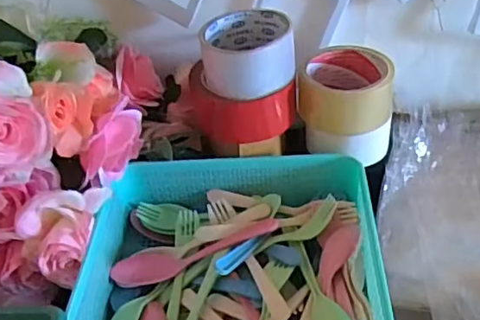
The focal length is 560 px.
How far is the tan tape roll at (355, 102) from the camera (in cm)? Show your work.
Endpoints: (298, 91), (393, 91)
Actual span ≈ 9.7 cm
Span in the image = 393 - 298 = 95 px
Depth = focal length · actual span / span in the image = 560 · 9.7 / 95 = 57.2 cm
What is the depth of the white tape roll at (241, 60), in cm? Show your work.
Endpoints: (200, 55), (294, 55)
Actual span ≈ 9.1 cm
Span in the image = 294 - 200 = 94 px
Depth = focal length · actual span / span in the image = 560 · 9.1 / 94 = 54.2 cm
